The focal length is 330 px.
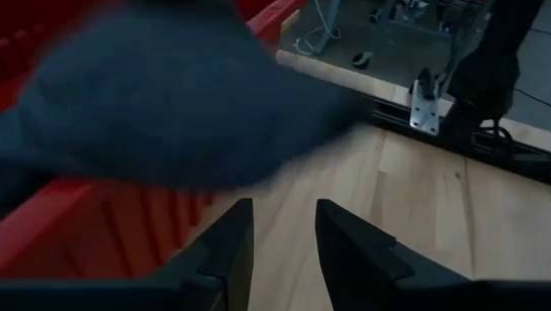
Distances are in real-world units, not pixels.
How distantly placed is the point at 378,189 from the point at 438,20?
9.354 feet

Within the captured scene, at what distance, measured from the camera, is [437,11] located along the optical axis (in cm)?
283.6

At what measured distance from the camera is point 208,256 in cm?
6.7

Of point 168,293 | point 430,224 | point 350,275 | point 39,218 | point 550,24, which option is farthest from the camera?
point 550,24

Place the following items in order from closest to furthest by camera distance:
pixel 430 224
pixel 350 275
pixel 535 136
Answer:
pixel 350 275
pixel 430 224
pixel 535 136

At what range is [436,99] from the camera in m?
0.674

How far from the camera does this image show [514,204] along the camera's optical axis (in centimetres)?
52.8

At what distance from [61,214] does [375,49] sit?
9.987 ft

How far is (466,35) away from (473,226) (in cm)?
287.6

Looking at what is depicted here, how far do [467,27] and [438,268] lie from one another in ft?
11.197

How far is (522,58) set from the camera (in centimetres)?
333.8

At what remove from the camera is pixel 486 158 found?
589 mm

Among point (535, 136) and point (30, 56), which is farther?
point (535, 136)

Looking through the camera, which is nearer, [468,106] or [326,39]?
[468,106]

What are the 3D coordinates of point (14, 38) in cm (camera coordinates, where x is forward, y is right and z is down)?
(47.0, -39.1, -17.4)

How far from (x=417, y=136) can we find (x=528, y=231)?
220 millimetres

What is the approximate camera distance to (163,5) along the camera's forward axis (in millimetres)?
190

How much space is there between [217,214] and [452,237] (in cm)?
32.8

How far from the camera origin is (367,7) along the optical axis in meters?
3.627

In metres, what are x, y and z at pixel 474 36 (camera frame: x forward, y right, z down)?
(2.812, 1.682, -0.999)

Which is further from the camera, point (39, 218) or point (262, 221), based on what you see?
point (262, 221)

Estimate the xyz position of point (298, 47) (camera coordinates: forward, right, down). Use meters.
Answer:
(2.729, 0.189, -0.890)

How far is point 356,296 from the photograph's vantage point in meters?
0.076
